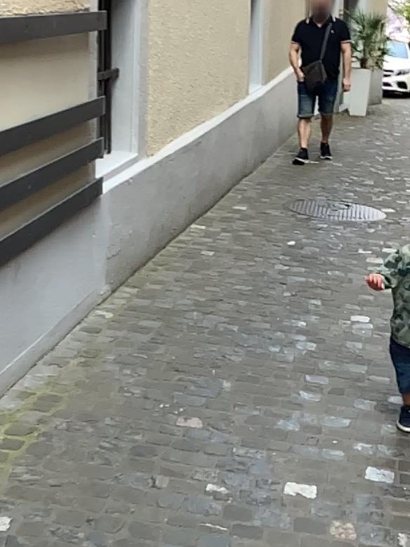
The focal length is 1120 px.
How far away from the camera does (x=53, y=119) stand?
164 inches

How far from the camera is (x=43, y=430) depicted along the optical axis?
3.62 m

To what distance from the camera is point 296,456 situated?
362 cm

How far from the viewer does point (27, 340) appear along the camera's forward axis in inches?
157

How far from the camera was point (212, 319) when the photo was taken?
4990 millimetres

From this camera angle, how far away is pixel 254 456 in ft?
11.8
